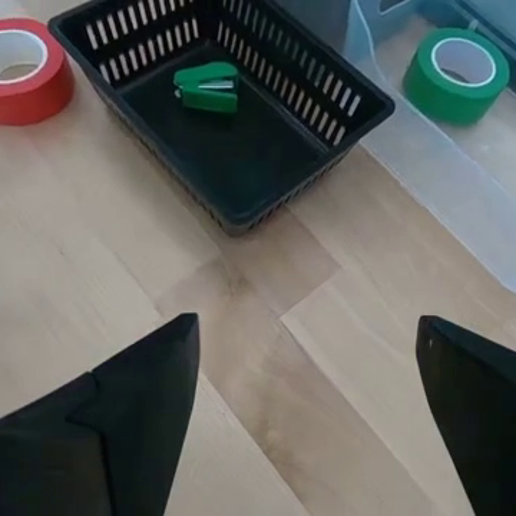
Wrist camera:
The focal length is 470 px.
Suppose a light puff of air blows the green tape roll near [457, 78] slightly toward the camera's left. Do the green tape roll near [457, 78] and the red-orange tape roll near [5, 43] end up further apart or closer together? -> closer together
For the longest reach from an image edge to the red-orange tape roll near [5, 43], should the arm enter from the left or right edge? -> right
